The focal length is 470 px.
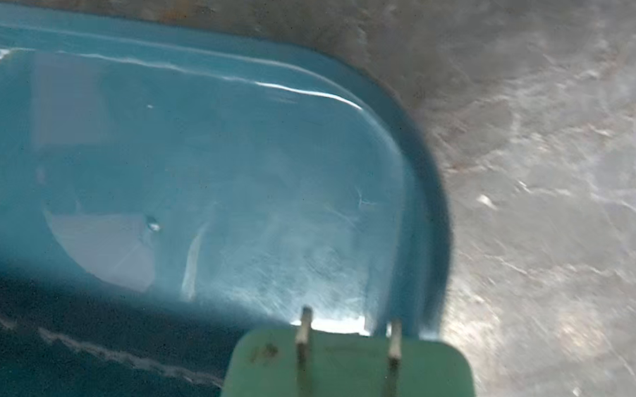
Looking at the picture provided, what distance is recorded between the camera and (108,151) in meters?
0.21

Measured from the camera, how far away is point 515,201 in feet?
0.58

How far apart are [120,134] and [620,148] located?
0.20 meters

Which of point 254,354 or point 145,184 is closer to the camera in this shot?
point 254,354

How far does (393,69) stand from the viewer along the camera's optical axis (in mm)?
174

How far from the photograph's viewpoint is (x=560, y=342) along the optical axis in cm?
18.6

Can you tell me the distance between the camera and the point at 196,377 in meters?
0.23

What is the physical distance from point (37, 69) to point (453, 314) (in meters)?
0.20

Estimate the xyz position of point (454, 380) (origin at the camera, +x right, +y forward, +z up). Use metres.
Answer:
(0.025, 0.085, -0.031)

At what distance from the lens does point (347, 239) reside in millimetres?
195

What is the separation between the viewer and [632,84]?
157 mm

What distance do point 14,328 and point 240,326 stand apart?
123 mm

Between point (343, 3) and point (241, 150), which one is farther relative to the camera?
point (241, 150)

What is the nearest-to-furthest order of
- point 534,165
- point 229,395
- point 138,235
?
point 229,395 → point 534,165 → point 138,235

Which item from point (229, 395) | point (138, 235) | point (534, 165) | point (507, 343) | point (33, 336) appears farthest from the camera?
point (33, 336)

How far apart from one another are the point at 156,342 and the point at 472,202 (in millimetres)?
160

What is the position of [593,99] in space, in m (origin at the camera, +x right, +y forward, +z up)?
(0.096, 0.161, 0.032)

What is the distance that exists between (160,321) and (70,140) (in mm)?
87

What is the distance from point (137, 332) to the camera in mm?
233

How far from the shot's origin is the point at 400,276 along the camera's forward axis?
0.630 feet

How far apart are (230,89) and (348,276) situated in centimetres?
8.6

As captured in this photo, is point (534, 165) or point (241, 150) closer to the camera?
point (534, 165)

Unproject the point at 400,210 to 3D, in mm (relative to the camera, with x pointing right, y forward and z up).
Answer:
(33, 186, -4)
